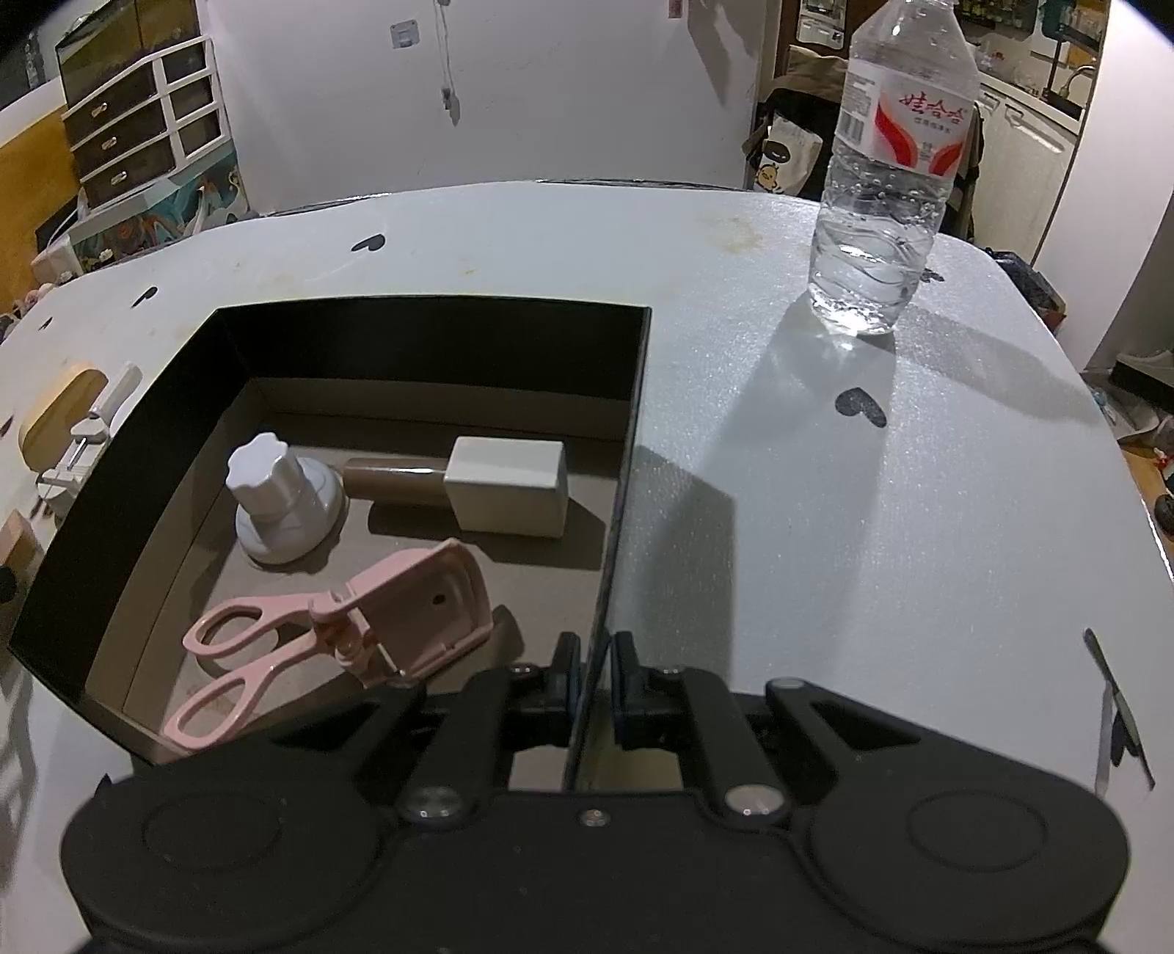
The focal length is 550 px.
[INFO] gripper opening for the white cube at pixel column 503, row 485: 4.1 cm
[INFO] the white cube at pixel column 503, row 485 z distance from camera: 17.5 cm
